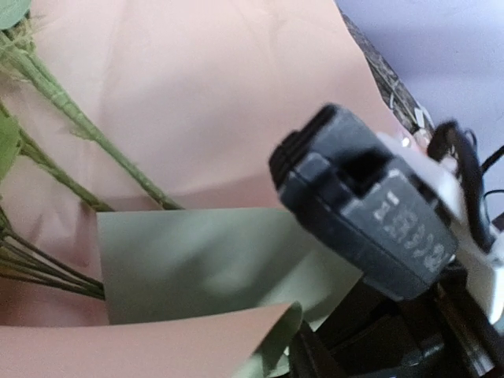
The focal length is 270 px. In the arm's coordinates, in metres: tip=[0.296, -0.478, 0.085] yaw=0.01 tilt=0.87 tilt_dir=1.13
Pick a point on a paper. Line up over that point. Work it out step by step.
Paper: at (174, 265)
Where the gripper would land: (251, 333)
Error right in the image ~ -0.019 m
Error up in the image ~ 0.028 m
Image right, in the arm's axes = (cos(yaw), sin(yaw)) = (cos(0.01), sin(0.01)) = (1.000, 0.010)
Image up, in the arm's axes = (-sin(yaw), cos(yaw)) = (-0.010, 1.000)
Move = error right * image right + error up * image up = -0.019 * (1.000, 0.010) + 0.028 * (-0.010, 1.000) = (-0.019, 0.028) m
Target = tip + move = (0.296, -0.478) + (-0.019, 0.028) = (0.277, -0.450) m
Distance to move = sqrt((-0.019)**2 + 0.028**2) = 0.034 m
Lined up already (within 0.02 m)? 0.034 >= 0.02, so no
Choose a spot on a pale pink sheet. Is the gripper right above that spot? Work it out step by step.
Pale pink sheet: at (197, 84)
Where the gripper would land: (251, 333)
Error right in the image ~ -0.011 m
Error up in the image ~ 0.157 m
Image right, in the arm's axes = (cos(yaw), sin(yaw)) = (cos(0.01), sin(0.01)) = (1.000, 0.010)
Image up, in the arm's axes = (-sin(yaw), cos(yaw)) = (-0.010, 1.000)
Move = error right * image right + error up * image up = -0.011 * (1.000, 0.010) + 0.157 * (-0.010, 1.000) = (-0.013, 0.157) m
Target = tip + move = (0.296, -0.478) + (-0.013, 0.157) = (0.283, -0.321) m
Distance to move = sqrt((-0.013)**2 + 0.157**2) = 0.158 m
Lined up (within 0.02 m)? 0.158 >= 0.02, so no
